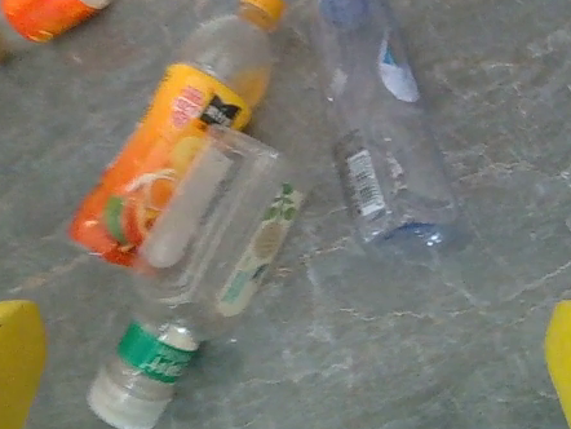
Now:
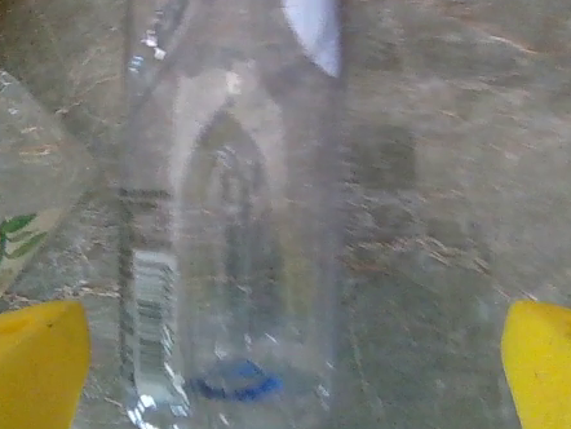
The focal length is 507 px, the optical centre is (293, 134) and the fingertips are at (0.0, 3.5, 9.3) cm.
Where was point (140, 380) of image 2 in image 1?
[363, 207]
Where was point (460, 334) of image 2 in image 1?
[533, 205]
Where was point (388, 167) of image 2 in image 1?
[461, 137]
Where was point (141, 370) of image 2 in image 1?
[364, 203]
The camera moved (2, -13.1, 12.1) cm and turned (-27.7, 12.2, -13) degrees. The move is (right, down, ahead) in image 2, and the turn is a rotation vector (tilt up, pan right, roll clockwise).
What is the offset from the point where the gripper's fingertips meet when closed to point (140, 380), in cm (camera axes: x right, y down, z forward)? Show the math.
Match in image 1: (363, 207)
Lens distortion: small
With the camera's turn undone = (363, 207) rotated by (27.7, -12.2, 13) degrees = (264, -42)
Disparity in y = -42 - 380 = -422 px
Pixels from centre = -42 - 134 = -176 px
Depth = (focal length * move down - pixels from centre * move ahead) / disparity = (507 * (-13.1) - (-176) * 12.1) / (-422) = (-6641.7 - (-2129.6)) / (-422) = -4512.1 / (-422) = 10.7 cm
Right of the camera = (x - centre x) * depth / focal length = (140 - 293) * 10.7 / 507 = -3.2 cm
Down from the camera = (y - centre y) * depth / focal length = (380 - 134) * 10.7 / 507 = 5.2 cm
From the fingertips = (right, down, depth) - fingertips = (-3.2, 5.2, 10.7) - (0.0, 3.5, 9.3) = (-3.2, 1.7, 1.4) cm
Would the fingertips close on that exact spot? no
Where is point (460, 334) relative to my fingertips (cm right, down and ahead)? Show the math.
Match in image 1: (533, 205)
Lens distortion: small
With the camera's turn undone = (533, 205) rotated by (27.7, -12.2, 13) degrees = (422, -3)
Disparity in y = -3 - 334 = -337 px
Pixels from centre = -3 - 134 = -137 px
Depth = (focal length * move down - pixels from centre * move ahead) / disparity = (507 * (-13.1) - (-137) * 12.1) / (-337) = (-6641.7 - (-1657.7)) / (-337) = -4984 / (-337) = 14.8 cm
Right of the camera = (x - centre x) * depth / focal length = (460 - 293) * 14.8 / 507 = 4.9 cm
Down from the camera = (y - centre y) * depth / focal length = (334 - 134) * 14.8 / 507 = 5.8 cm
From the fingertips = (right, down, depth) - fingertips = (4.9, 5.8, 14.8) - (0.0, 3.5, 9.3) = (4.9, 2.3, 5.5) cm
Would the fingertips close on that exact spot? no
